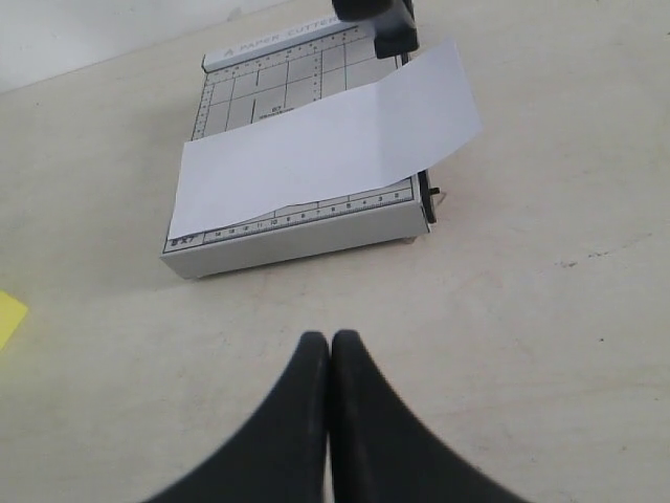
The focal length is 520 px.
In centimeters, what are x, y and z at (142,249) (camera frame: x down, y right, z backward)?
(2.2, -14.9, -41.4)

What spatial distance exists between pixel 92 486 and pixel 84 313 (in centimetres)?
13.1

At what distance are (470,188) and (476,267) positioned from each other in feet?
0.202

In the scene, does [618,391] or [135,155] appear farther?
[135,155]

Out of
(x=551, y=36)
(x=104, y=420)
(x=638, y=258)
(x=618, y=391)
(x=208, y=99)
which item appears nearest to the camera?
(x=618, y=391)

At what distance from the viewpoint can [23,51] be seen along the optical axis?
652 mm

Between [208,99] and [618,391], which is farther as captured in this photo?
[208,99]

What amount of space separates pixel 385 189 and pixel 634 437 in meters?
0.175

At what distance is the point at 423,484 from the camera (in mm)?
63

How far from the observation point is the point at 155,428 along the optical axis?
1.030 ft

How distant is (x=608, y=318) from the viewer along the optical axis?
0.265 m

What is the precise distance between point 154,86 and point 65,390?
1.109 ft

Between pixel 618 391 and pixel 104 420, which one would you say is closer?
pixel 618 391

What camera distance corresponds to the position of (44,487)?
315 mm

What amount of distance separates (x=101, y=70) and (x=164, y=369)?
44.5 centimetres

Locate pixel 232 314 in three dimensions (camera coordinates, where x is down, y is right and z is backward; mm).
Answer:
(62, -64, -345)

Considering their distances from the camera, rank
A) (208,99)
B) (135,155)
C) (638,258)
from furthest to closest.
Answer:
(135,155) → (208,99) → (638,258)

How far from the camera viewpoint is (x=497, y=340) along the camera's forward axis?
0.276 meters

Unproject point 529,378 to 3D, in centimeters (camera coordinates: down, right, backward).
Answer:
(7.8, 9.9, -26.0)

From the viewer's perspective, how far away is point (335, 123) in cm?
36.9

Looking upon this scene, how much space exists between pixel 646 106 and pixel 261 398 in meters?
0.301

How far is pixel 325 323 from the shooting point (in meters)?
0.318

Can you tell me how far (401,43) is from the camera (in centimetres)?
23.3
